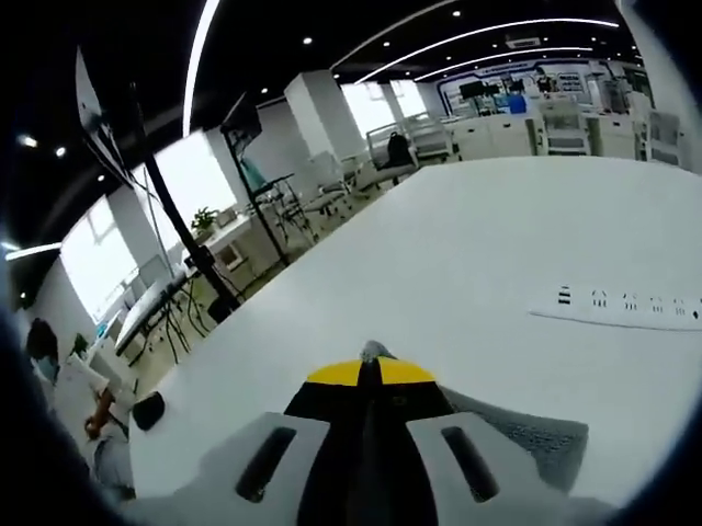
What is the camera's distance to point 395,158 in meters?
2.339

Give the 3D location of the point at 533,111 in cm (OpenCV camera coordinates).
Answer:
(178.4, -152.3, 157.5)

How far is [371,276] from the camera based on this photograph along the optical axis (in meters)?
0.339

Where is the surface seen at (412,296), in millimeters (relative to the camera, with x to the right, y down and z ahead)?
(59, 47, 268)

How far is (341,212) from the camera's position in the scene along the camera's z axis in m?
3.392

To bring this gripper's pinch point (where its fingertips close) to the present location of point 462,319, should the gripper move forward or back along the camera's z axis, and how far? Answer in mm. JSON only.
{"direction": "forward", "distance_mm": 81}

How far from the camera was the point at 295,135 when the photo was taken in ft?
14.108

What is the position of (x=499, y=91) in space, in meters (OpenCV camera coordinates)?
(3.026, -3.669, 3.514)

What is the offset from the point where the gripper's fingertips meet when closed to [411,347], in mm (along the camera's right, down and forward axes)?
(35, 32, 79)

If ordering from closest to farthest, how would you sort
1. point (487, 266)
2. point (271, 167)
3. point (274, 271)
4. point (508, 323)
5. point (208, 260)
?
point (508, 323) → point (487, 266) → point (208, 260) → point (274, 271) → point (271, 167)

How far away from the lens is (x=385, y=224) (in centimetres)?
48.5

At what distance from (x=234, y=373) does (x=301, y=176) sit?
15.505 ft

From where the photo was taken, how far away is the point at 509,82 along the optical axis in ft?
10.691

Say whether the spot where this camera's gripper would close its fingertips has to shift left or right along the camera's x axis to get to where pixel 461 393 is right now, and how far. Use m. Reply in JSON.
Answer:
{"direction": "right", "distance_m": 0.065}

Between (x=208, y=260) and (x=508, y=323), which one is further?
(x=208, y=260)

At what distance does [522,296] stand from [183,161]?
4856mm

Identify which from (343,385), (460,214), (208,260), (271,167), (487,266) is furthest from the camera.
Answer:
(271,167)

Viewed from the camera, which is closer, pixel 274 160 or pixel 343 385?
pixel 343 385

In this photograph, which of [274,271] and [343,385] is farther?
[274,271]

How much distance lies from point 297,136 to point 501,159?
4.730 m

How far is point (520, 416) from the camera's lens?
105 mm

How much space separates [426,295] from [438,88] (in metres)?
7.514

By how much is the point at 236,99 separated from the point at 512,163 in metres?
4.678

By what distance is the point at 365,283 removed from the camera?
0.329 metres

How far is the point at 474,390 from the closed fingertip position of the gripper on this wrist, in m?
0.090

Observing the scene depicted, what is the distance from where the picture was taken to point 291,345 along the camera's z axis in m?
0.272

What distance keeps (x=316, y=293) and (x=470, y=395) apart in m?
0.270
